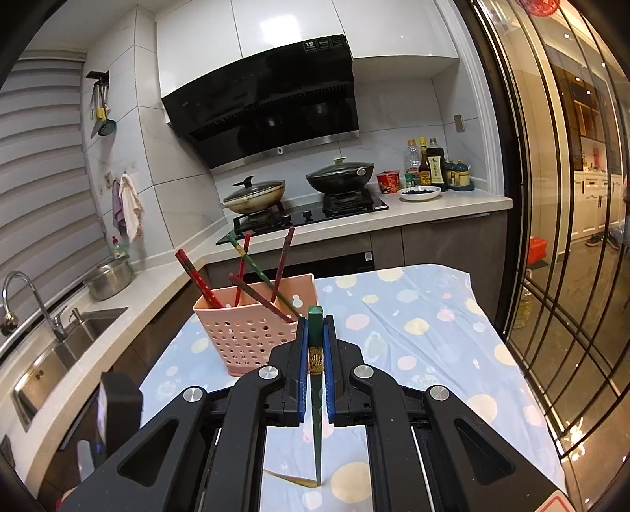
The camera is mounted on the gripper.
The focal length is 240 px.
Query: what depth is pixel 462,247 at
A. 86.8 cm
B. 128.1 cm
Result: A.
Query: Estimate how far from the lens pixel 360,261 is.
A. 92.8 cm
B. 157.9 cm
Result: A.
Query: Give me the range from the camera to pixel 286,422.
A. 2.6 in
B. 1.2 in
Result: A.
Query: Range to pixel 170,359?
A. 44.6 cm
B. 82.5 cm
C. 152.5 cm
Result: A.
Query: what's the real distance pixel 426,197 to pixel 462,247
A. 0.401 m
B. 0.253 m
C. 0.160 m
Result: B.
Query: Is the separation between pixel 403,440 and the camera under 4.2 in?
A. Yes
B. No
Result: A.
